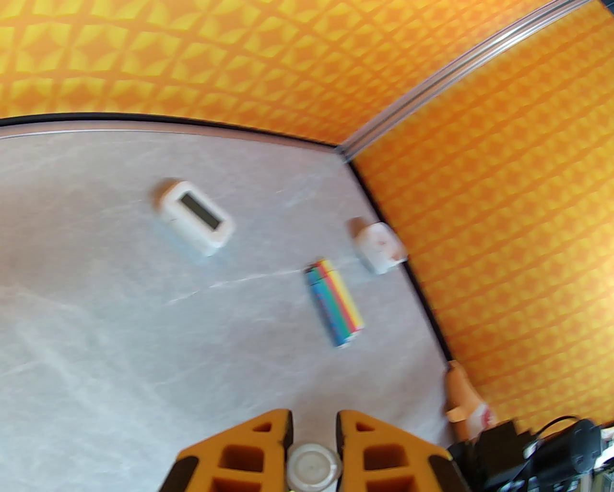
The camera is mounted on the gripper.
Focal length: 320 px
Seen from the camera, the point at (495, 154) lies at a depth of 593 mm.
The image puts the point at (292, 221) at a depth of 500 mm.
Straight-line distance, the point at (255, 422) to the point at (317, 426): 318 mm.
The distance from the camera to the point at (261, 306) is 384 mm.
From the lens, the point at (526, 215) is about 572 mm away.
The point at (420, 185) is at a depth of 719 mm.
